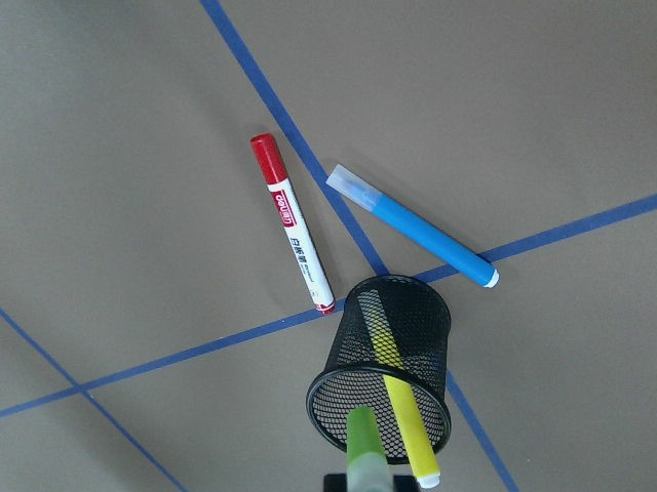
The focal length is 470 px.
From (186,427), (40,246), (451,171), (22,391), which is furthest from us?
(22,391)

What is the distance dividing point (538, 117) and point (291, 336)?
25.7 cm

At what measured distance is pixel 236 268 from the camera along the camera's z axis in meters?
0.383

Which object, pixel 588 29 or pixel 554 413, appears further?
pixel 554 413

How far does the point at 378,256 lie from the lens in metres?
0.344

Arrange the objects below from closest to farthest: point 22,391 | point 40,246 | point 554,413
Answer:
point 554,413, point 40,246, point 22,391

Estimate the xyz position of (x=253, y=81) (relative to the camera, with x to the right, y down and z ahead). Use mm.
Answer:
(-47, -102, 297)

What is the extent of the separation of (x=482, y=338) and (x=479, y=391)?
2.27 inches

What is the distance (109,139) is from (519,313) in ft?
1.060

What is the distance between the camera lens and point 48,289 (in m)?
0.456

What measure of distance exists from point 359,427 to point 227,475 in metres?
0.451

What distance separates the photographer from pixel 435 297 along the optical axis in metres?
0.343

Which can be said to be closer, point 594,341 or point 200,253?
point 594,341

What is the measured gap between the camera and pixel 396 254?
339 millimetres

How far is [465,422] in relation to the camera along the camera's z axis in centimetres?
41.3

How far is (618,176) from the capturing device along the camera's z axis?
274 mm

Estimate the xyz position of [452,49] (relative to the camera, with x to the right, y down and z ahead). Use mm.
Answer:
(68, -107, 260)

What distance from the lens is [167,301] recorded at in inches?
16.69

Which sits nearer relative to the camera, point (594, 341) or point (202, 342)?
point (594, 341)

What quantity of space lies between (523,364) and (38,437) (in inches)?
24.44

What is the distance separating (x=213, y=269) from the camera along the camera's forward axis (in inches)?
15.34

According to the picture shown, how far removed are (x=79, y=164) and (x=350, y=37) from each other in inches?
9.17

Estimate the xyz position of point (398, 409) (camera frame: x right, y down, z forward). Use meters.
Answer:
(0.044, 0.105, 0.300)
